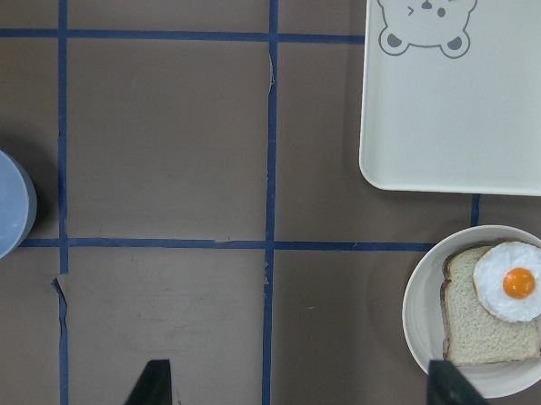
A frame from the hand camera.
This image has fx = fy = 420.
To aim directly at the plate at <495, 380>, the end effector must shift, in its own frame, down.
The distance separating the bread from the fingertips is 0.402 metres.
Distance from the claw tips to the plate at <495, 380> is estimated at 0.436 metres.
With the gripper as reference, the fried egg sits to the right.
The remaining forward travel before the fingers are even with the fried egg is 0.308 metres.
